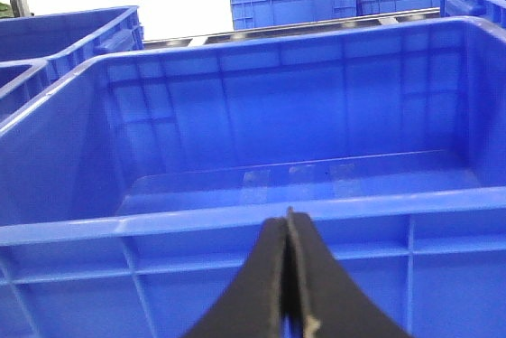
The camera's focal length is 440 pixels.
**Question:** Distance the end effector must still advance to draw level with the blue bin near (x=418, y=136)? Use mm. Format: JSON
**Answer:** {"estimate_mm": 384}

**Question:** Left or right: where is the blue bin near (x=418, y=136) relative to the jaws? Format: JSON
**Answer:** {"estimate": "right"}

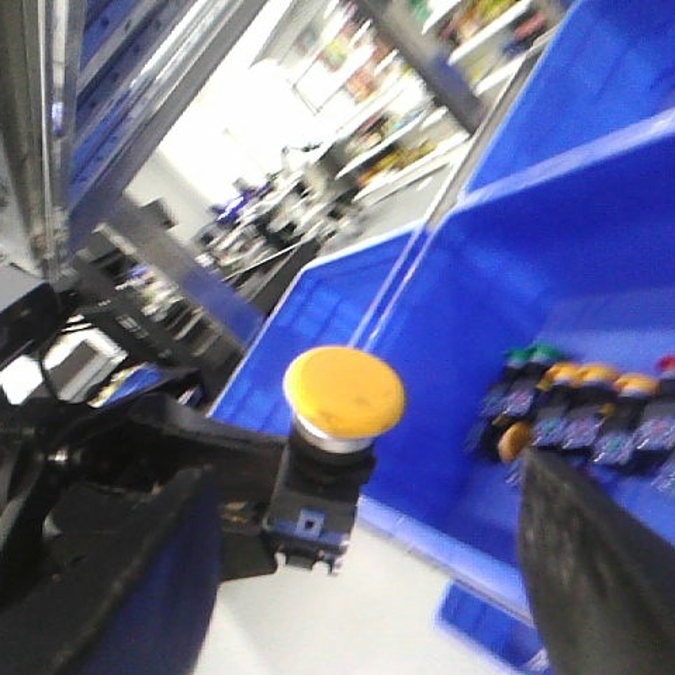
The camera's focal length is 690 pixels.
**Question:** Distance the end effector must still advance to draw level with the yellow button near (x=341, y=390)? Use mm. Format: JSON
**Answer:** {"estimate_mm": 87}

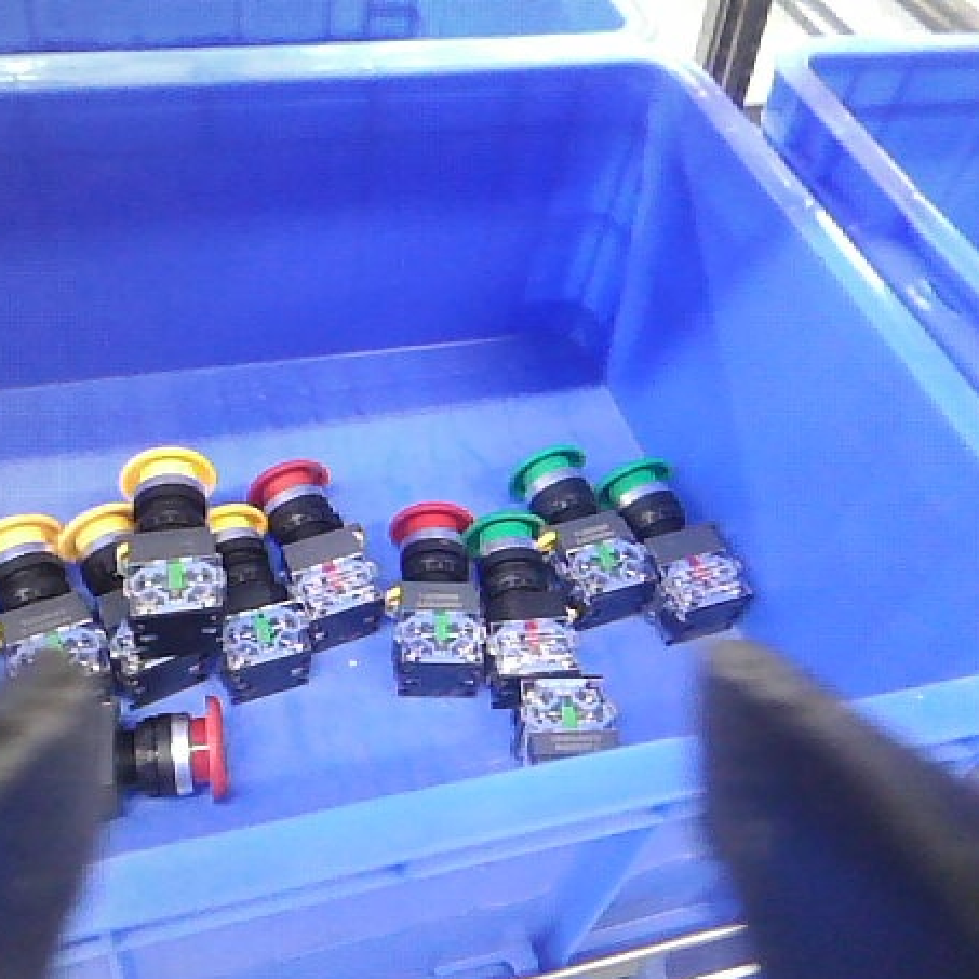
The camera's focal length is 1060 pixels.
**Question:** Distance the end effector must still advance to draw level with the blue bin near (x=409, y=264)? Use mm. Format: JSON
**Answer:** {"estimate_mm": 422}

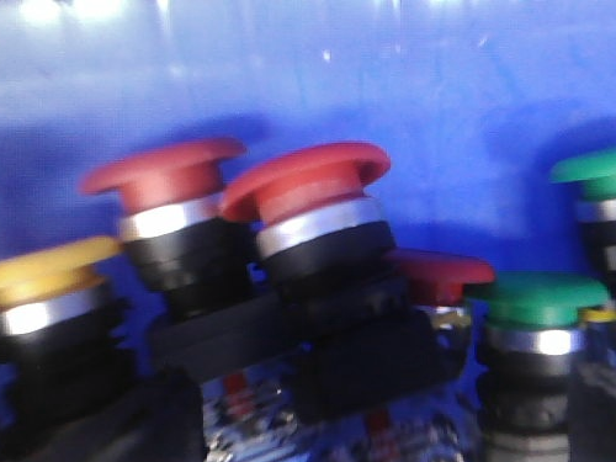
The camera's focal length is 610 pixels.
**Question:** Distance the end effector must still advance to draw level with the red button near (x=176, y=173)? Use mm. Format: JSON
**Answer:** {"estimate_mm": 31}

